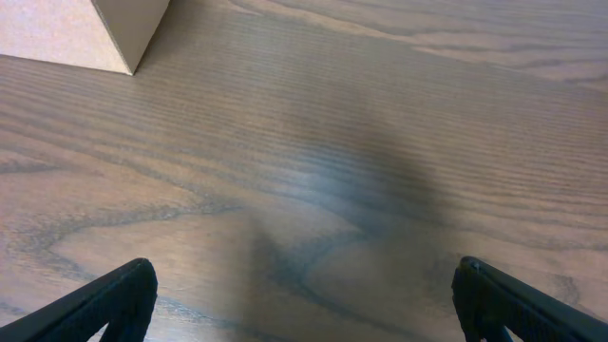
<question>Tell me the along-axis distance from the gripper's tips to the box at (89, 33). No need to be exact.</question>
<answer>The box at (89, 33) is 0.15 m ahead.</answer>
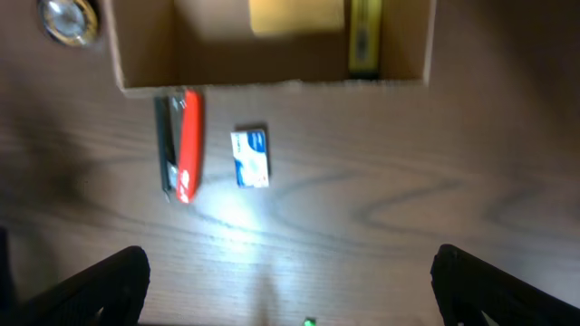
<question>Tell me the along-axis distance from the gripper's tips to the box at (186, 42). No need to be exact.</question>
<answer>The box at (186, 42) is 0.21 m ahead.</answer>
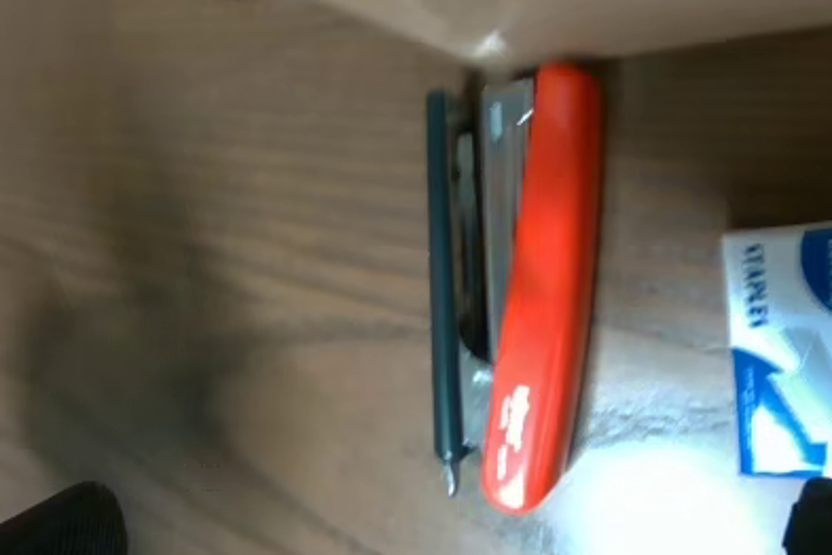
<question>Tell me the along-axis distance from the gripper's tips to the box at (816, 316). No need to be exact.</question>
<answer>The box at (816, 316) is 0.05 m ahead.</answer>
